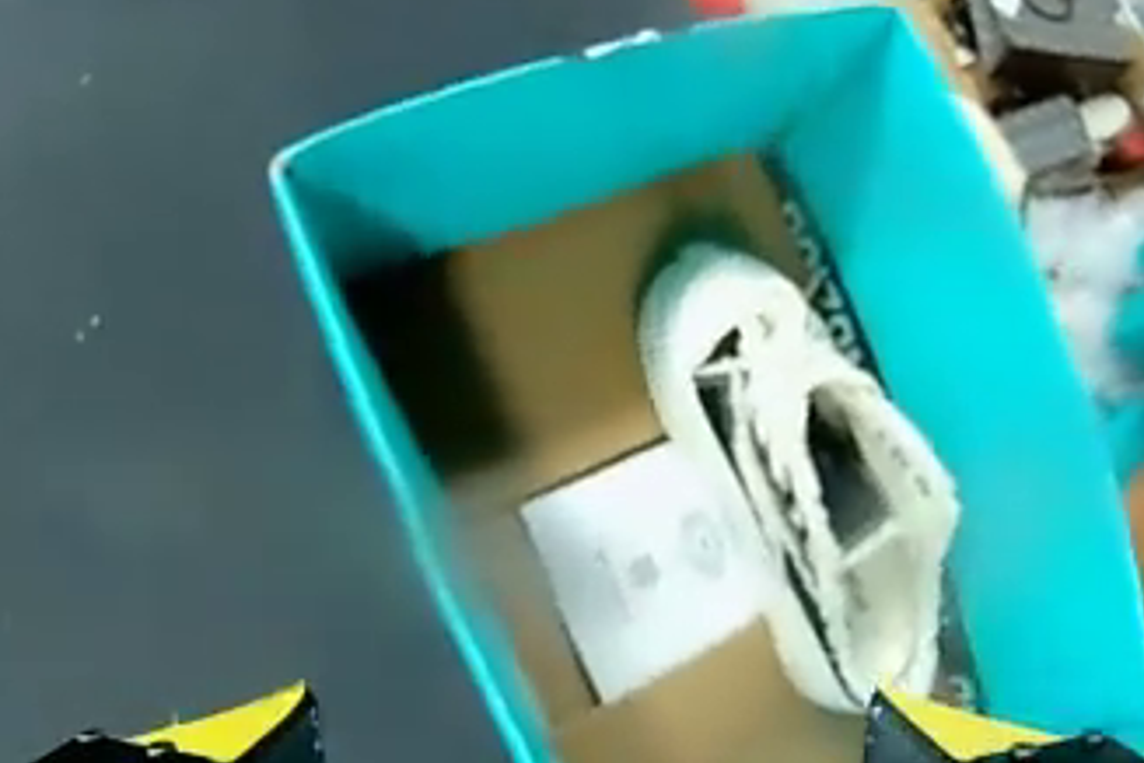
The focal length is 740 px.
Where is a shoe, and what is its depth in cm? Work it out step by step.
Pixel: (844, 488)
Edges: (744, 501), (906, 420)
Span in pixels = sqrt((906 - 744)^2 + (501 - 420)^2) = 181 px
Actual span ≈ 8.6 cm
Depth = focal length * actual span / span in pixels = 740 * 8.6 / 181 = 35.2 cm
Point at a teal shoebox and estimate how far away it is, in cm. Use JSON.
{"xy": [484, 225], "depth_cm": 36.1}
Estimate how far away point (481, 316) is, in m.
0.38
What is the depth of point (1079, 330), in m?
1.23
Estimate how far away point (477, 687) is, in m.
0.36
